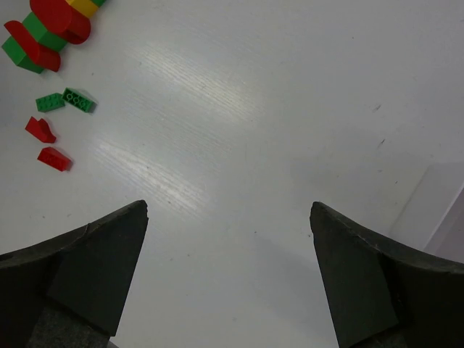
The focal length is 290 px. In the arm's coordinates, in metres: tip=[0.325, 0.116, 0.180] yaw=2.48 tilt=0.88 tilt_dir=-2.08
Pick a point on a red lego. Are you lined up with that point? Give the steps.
Red lego: pixel (51, 156)
Going straight down, the gripper lands at: (262, 187)
Offset right in the picture ≈ -0.256 m
Offset up in the picture ≈ 0.036 m
Picture right, in the arm's axes = (cos(yaw), sin(yaw)) = (cos(2.48), sin(2.48)) = (-0.789, 0.614)
Picture up, in the arm's axes = (-sin(yaw), cos(yaw)) = (-0.614, -0.789)
Move = offset right · picture right + offset up · picture up = -0.256 · (-0.789, 0.614) + 0.036 · (-0.614, -0.789) = (0.180, -0.186) m
New position = tip + move = (0.325, 0.116) + (0.180, -0.186) = (0.505, -0.070) m
Distance to move = √(0.180² + (-0.186)²) = 0.259 m
Lined up (within 0.02 m)? 0.259 ≥ 0.02, so no
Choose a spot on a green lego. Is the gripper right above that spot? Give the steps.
Green lego: pixel (52, 101)
Going straight down, the gripper lands at: (262, 187)
Offset right in the picture ≈ -0.258 m
Offset up in the picture ≈ 0.103 m
Picture right, in the arm's axes = (cos(yaw), sin(yaw)) = (cos(2.48), sin(2.48)) = (-0.789, 0.614)
Picture up, in the arm's axes = (-sin(yaw), cos(yaw)) = (-0.614, -0.789)
Move = offset right · picture right + offset up · picture up = -0.258 · (-0.789, 0.614) + 0.103 · (-0.614, -0.789) = (0.140, -0.240) m
New position = tip + move = (0.325, 0.116) + (0.140, -0.240) = (0.465, -0.124) m
Distance to move = √(0.140² + (-0.240)²) = 0.278 m
Lined up (within 0.02 m)? 0.278 ≥ 0.02, so no
